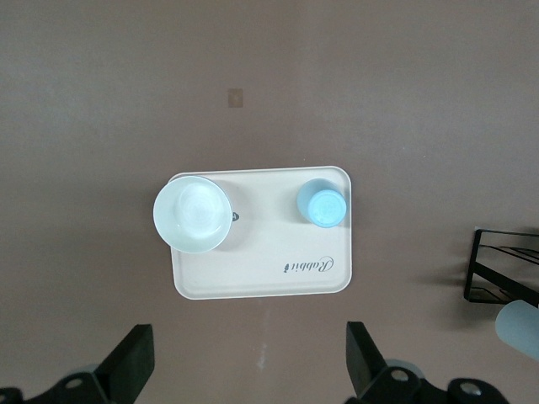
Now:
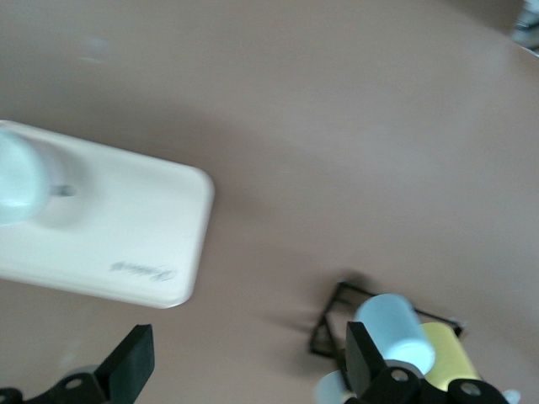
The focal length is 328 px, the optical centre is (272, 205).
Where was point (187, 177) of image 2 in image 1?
[326, 176]
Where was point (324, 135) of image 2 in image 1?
[428, 108]
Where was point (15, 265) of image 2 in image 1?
[206, 289]
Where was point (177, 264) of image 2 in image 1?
[334, 252]
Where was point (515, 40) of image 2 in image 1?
out of view
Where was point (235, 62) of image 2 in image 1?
[342, 73]
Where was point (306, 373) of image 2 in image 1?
[470, 324]
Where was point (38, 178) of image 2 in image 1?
[216, 209]
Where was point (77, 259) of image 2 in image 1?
[252, 271]
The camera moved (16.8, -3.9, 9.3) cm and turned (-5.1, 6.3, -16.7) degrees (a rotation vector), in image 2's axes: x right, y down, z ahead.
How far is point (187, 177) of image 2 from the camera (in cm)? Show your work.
In image 1: (326, 176)
Lens distortion: small
Corrected for the turn = (326, 176) rotated by (5.1, -6.3, 16.7) degrees = (301, 159)
Shift in x = 301 - 187 = 114 px
Pixels from centre = 301 - 272 = 29 px
Depth = (focal length · move right - pixels from centre · move ahead) / shift = (328 · 16.8 - 29 · 9.3) / 114 = (5510.4 - 269.7) / 114 = 5240.7 / 114 = 46.0 cm
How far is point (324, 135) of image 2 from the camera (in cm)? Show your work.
In image 1: (428, 108)
Lens distortion: small
Corrected for the turn = (428, 108) rotated by (5.1, -6.3, 16.7) degrees = (414, 125)
Shift in x = 414 - 324 = 90 px
Pixels from centre = 414 - 272 = 142 px
Depth = (focal length · move right - pixels from centre · move ahead) / shift = (328 · 16.8 - 142 · 9.3) / 90 = (5510.4 - 1320.6) / 90 = 4189.8 / 90 = 46.6 cm
